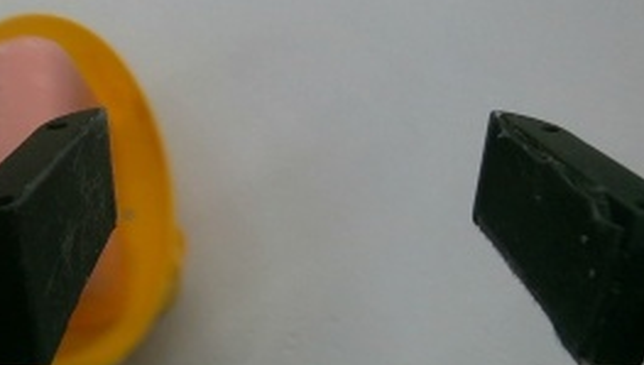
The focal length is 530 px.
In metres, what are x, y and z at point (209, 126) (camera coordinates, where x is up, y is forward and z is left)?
(0.025, 0.231, 0.050)

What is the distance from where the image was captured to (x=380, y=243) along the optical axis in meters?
0.217

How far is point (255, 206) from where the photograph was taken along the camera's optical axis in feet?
0.712

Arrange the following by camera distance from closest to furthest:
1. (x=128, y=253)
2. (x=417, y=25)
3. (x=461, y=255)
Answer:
(x=128, y=253), (x=461, y=255), (x=417, y=25)

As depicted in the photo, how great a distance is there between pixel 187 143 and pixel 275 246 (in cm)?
6.0

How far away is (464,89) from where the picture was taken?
10.21 inches

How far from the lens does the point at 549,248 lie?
0.300ft

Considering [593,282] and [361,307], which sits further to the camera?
[361,307]

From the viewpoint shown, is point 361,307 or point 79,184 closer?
point 79,184

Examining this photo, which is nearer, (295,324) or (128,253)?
(128,253)

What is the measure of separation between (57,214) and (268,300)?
128mm

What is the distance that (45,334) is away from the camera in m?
0.076

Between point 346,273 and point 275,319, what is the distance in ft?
0.108

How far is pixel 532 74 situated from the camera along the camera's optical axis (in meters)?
0.269

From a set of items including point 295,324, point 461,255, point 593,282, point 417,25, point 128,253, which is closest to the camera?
point 593,282

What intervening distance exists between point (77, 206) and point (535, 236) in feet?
0.258

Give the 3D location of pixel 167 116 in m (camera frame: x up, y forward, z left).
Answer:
(0.029, 0.230, 0.069)

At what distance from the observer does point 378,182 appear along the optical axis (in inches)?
9.05

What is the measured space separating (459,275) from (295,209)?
0.069 m

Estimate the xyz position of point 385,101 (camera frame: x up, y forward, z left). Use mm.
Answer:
(38, 250, -29)

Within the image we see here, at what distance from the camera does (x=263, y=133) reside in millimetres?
233

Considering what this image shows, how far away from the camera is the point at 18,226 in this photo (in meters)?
0.069
